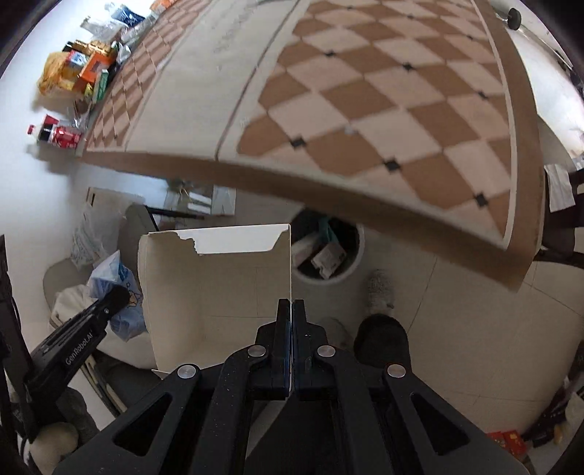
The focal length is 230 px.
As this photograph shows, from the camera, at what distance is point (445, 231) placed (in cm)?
15.1

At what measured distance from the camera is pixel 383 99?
0.517 feet

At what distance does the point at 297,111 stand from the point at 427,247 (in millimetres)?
169

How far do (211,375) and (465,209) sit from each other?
0.195 metres

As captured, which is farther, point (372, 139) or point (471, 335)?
point (471, 335)

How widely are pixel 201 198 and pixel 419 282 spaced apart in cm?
99.9

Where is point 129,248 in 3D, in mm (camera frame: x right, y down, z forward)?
(-580, 4, 649)

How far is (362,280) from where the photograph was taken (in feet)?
2.763

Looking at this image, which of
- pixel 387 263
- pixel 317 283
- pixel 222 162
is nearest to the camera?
pixel 222 162

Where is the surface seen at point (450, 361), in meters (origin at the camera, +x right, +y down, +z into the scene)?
(0.682, 0.494, 0.708)

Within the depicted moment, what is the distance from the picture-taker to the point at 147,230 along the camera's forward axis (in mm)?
633

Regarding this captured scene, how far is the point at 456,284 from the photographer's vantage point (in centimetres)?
72.0

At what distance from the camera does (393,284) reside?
80.5 centimetres

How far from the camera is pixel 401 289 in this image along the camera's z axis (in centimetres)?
79.4

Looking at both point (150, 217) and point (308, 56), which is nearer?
point (308, 56)

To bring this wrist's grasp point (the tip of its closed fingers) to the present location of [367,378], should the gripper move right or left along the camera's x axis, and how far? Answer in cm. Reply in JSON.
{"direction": "right", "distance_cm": 2.5}

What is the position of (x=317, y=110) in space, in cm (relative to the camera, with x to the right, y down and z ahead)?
(2.3, -12.2, 17.5)

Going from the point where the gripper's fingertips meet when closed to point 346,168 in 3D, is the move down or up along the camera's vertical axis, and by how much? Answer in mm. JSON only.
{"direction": "up", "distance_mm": 99}

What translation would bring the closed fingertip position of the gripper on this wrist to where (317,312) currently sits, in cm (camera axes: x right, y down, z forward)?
(10.1, 23.0, 76.4)

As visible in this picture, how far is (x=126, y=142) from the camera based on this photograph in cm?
26.7

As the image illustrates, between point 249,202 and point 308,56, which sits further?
point 249,202

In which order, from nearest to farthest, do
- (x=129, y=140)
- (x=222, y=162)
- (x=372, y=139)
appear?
(x=372, y=139), (x=222, y=162), (x=129, y=140)

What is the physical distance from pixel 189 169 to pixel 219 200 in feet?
2.716

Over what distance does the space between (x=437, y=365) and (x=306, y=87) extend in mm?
1054

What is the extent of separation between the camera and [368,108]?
16.2 cm

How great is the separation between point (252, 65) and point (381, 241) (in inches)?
29.88

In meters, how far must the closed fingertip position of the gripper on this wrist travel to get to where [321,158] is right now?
0.121
